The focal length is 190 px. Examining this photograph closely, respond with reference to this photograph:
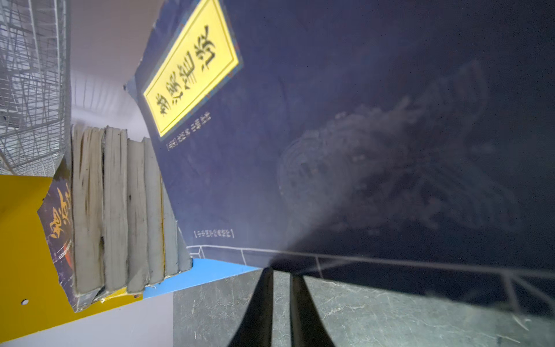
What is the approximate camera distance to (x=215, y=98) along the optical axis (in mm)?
91

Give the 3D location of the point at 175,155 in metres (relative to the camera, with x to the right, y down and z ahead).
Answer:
(-0.069, -0.007, 0.127)

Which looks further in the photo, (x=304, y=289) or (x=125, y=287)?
(x=125, y=287)

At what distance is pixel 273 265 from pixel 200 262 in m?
0.134

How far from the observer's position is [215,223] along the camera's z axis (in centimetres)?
11.5

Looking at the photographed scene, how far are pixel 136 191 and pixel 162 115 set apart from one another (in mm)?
114

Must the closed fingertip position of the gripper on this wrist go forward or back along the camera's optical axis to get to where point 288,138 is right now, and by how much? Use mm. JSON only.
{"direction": "back", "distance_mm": 23}

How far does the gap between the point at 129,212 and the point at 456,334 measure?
0.307 meters

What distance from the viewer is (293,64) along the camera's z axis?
63 millimetres

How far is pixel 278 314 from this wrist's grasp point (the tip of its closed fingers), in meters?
0.264

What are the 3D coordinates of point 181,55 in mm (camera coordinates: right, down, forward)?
(-49, -52, 97)

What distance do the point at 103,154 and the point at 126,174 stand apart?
2.9cm

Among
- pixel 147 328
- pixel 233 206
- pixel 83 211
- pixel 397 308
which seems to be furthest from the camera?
pixel 147 328

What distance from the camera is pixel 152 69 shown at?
0.377 ft

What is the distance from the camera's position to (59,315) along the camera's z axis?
0.857 ft

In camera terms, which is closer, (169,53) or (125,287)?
(169,53)

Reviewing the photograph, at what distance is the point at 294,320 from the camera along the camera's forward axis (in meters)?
0.070

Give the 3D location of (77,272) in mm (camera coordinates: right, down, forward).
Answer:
(-155, 75, 149)

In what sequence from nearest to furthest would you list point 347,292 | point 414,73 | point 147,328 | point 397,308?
point 414,73 < point 397,308 < point 347,292 < point 147,328

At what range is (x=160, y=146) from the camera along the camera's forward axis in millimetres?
136

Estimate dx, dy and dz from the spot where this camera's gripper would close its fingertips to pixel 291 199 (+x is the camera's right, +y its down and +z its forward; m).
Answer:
(0.005, -0.039, -0.018)

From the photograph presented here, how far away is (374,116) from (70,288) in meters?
0.410

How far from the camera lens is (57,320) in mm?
259

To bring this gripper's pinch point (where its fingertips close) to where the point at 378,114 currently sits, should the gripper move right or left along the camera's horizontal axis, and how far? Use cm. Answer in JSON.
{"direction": "right", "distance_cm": 2.7}

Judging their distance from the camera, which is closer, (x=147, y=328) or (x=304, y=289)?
(x=304, y=289)

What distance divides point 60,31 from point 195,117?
155 mm

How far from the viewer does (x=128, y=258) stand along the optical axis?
170 mm
